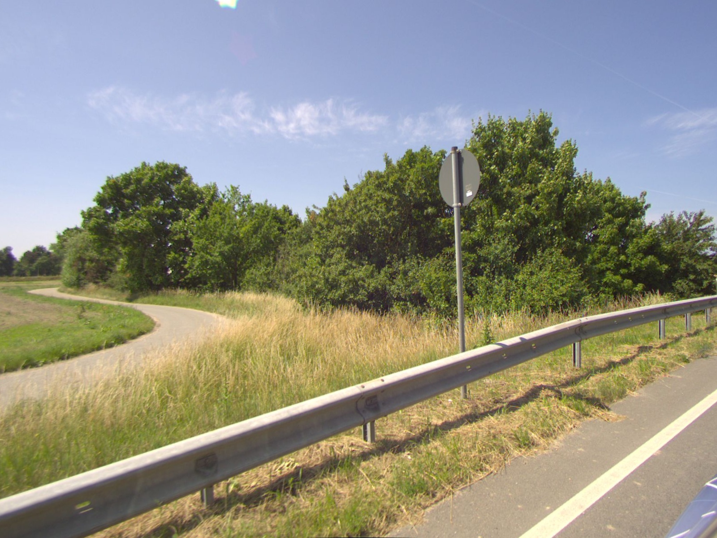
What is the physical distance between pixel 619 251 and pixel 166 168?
37.6 metres

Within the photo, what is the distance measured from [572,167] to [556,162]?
1.28m

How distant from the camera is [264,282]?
2931 centimetres

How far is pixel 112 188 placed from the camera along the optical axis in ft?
120

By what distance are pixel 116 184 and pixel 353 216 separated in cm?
2757

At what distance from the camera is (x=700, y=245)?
2822cm

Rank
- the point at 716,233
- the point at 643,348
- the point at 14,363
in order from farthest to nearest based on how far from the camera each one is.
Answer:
the point at 716,233, the point at 14,363, the point at 643,348

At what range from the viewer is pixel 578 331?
6095 mm

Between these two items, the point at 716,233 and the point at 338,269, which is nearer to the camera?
the point at 338,269

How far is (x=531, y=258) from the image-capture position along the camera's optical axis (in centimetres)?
1787

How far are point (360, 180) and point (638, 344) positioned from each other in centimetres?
1575

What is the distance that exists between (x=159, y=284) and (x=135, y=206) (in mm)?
8750

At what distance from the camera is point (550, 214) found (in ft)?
55.9

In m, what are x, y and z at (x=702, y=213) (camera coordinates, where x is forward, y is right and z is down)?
(28.12, 21.95, -3.39)

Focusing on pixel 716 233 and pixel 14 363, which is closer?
pixel 14 363

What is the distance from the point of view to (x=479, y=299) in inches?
569

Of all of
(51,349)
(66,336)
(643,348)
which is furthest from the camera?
(66,336)

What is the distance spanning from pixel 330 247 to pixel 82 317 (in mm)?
12846

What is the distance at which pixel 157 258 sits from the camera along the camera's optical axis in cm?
3615

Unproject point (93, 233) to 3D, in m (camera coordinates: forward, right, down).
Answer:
(36.50, -21.58, -2.80)

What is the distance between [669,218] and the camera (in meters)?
29.9

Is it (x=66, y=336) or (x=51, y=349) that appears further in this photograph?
(x=66, y=336)

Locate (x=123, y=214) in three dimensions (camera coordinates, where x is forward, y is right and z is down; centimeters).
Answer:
(3638, -1912, -422)
